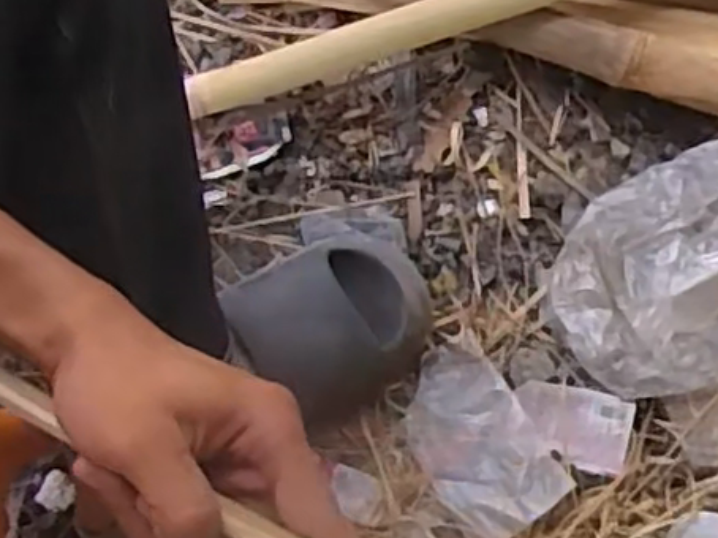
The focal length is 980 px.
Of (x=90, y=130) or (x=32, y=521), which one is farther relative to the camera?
(x=32, y=521)

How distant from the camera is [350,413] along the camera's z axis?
2.571ft

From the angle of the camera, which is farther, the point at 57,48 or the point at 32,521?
the point at 32,521

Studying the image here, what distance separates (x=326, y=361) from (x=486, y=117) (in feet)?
0.790

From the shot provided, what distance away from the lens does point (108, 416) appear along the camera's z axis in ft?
1.189

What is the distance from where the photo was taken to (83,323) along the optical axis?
395 millimetres

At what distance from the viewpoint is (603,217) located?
0.744 meters

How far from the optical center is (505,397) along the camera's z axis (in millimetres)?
736

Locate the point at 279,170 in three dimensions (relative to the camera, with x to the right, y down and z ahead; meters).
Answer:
(-0.066, -0.082, 0.810)

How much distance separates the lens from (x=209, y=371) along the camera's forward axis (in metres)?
0.382

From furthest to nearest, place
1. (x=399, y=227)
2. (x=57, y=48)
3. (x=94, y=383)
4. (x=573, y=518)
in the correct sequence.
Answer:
(x=399, y=227) > (x=573, y=518) > (x=57, y=48) > (x=94, y=383)

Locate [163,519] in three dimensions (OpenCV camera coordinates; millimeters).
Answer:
(-69, 88, 347)

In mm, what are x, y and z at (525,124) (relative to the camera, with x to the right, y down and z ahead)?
(137, -119, 805)

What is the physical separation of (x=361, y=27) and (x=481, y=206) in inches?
6.77

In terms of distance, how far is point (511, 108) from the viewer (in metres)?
0.808

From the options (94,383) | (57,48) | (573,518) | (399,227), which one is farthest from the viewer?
(399,227)

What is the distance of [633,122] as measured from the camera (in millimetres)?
817

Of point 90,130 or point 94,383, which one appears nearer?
point 94,383

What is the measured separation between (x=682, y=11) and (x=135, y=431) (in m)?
0.583

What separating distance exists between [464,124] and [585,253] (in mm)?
152

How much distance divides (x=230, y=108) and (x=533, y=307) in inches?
11.46

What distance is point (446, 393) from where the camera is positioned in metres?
0.757

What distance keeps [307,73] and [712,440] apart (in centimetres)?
41.4
